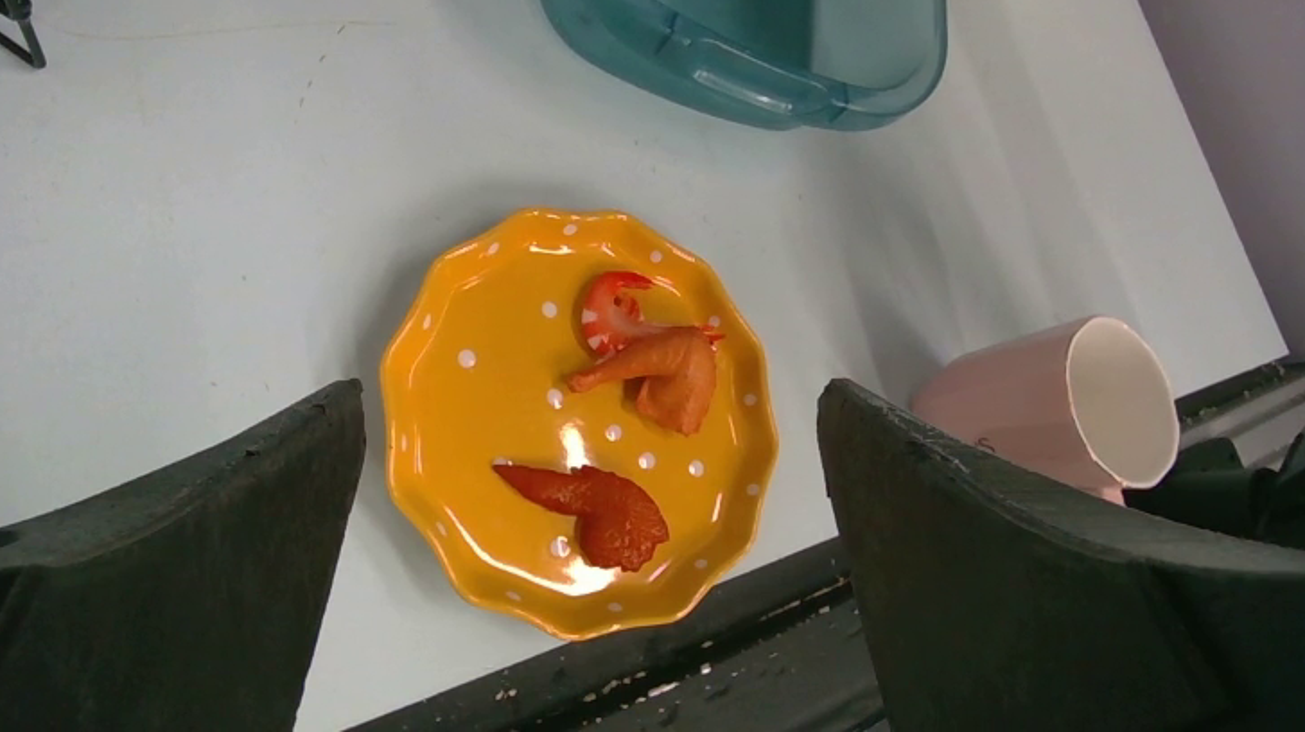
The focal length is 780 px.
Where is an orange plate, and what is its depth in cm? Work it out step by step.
Location: (483, 354)
Opposite edges: (565, 213), (594, 636)
Span in the image = √((594 − 565)² + (636 − 213)²) = 424 px
Physical span ≈ 19.3 cm
Distance from the camera = focal length × physical span ÷ span in the image = 780 × 19.3 ÷ 424 = 35.5 cm
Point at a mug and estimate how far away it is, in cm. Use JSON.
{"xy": [1054, 399], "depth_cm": 36.5}
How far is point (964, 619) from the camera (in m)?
0.09
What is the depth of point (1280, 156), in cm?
68.1
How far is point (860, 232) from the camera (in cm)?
48.6
